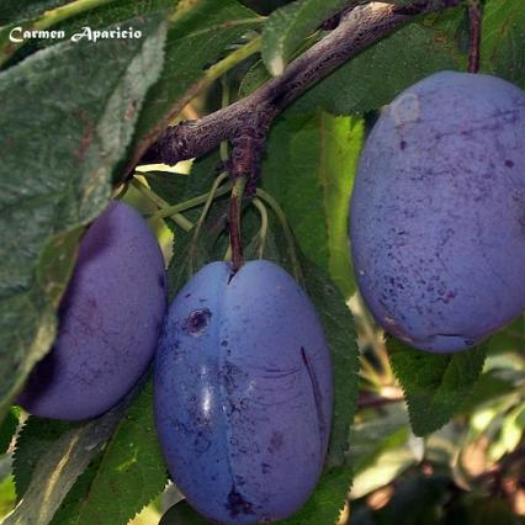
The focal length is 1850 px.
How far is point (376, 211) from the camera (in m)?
0.316
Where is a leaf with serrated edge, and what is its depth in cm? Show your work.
Pixel: (434, 382)
Edges: (404, 393), (482, 365)
Apparent span = √((482 - 404)² + (393 - 365)²) = 83 px
Physical span ≈ 1.8 cm
Distance from the camera = focal length · physical span / apparent span = 1850 · 1.8 / 83 = 40.1 cm
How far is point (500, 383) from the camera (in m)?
0.570
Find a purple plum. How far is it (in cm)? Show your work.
Pixel: (454, 212)
Edges: (436, 350), (471, 74)
Apparent span = √((471 - 436)² + (350 - 74)²) = 278 px
Physical span ≈ 4.7 cm
Distance from the camera = focal length · physical span / apparent span = 1850 · 4.7 / 278 = 31.3 cm
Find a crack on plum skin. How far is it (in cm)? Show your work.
Pixel: (316, 396)
Edges: (303, 348), (324, 444)
Apparent span = √((324 - 303)² + (444 - 348)²) = 98 px
Physical span ≈ 1.8 cm
Distance from the camera = focal length · physical span / apparent span = 1850 · 1.8 / 98 = 34.0 cm
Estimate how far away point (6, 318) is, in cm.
27.4
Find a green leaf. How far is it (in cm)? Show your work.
Pixel: (340, 356)
Edges: (316, 268), (343, 462)
Apparent span = √((343 - 316)² + (462 - 268)²) = 196 px
Physical span ≈ 4.0 cm
Distance from the camera = focal length · physical span / apparent span = 1850 · 4.0 / 196 = 37.8 cm
